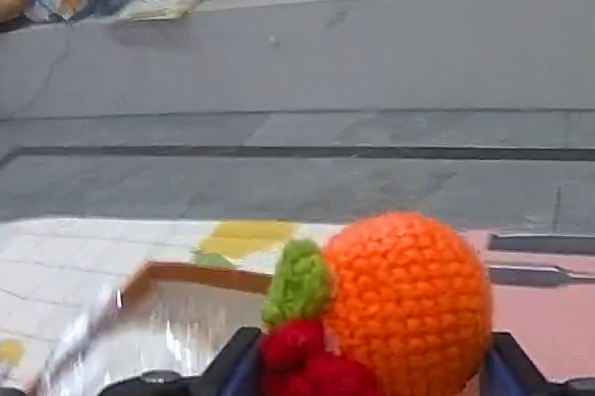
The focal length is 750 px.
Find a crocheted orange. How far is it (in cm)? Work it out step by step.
Pixel: (413, 298)
Edges: (327, 312), (491, 310)
Size in pixels = √((491 - 327)² + (312 - 310)²) = 164 px
Actual size ≈ 2.7 cm
Distance from the camera = focal length × actual size / size in pixels = 750 × 2.7 / 164 = 12.3 cm
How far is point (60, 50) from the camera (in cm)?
199.1
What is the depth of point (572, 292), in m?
0.514
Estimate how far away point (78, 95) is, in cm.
204.5
